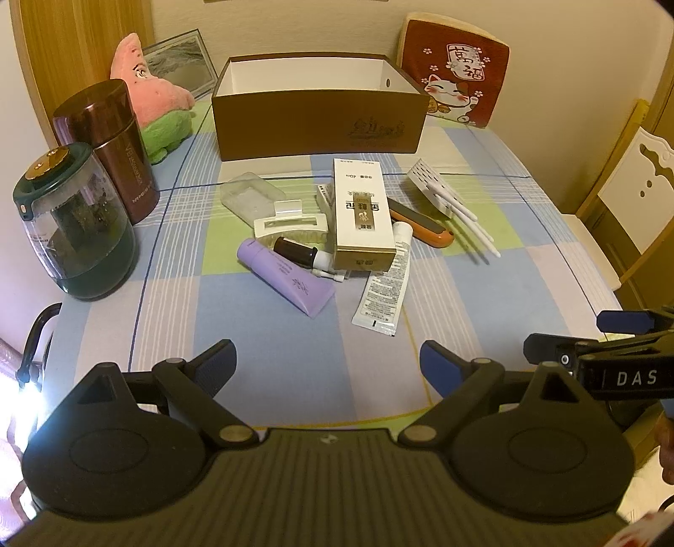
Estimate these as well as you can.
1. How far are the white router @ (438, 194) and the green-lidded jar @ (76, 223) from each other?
~409 mm
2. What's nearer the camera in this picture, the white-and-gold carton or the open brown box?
the white-and-gold carton
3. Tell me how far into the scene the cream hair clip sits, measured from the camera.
~357 mm
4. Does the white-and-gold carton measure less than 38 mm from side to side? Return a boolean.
false
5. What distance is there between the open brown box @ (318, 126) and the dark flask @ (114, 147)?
~300 mm
